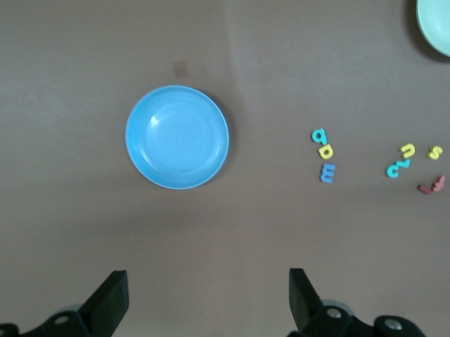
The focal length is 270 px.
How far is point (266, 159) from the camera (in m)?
0.549
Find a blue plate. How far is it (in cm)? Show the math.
Position in the image: (177, 136)
Opposite edges: (177, 86), (177, 189)
Apparent size = 189 − 86 = 103 px
Actual size ≈ 19.8 cm
Distance from the camera = focal length × actual size ÷ apparent size = 270 × 19.8 ÷ 103 = 51.9 cm
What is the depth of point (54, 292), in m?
0.621
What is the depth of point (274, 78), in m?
0.517
